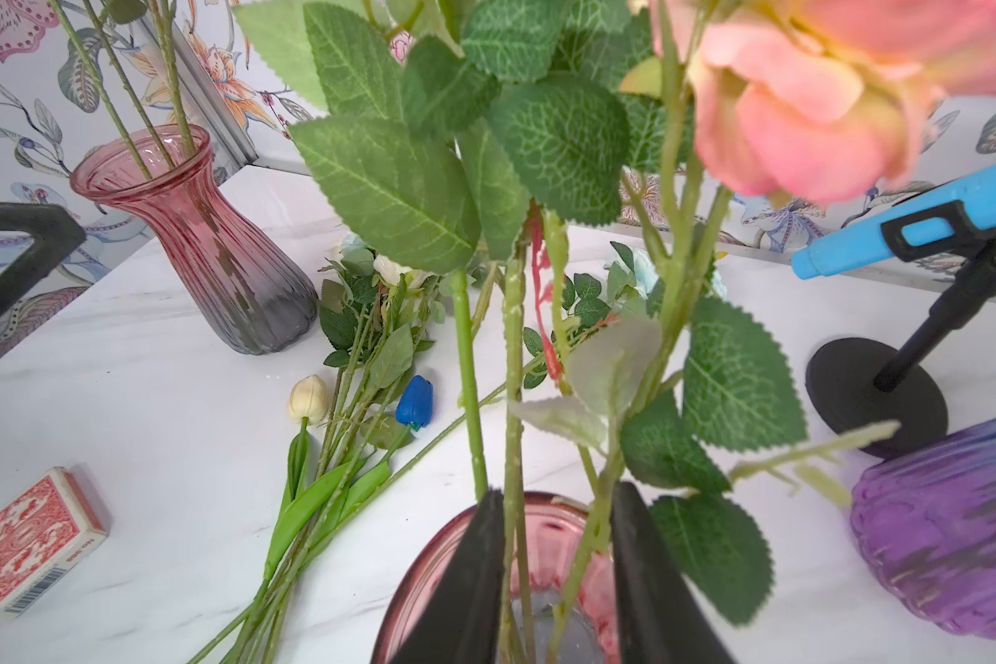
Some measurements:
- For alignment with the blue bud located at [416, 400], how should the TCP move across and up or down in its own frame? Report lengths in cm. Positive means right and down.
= [-13.5, 18.6]
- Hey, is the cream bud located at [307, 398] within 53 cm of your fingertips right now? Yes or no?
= yes
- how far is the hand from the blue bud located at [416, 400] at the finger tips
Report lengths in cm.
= 33.5
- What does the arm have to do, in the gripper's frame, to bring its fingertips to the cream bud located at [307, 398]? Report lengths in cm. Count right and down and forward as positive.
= [-24.5, 19.2, 25.4]
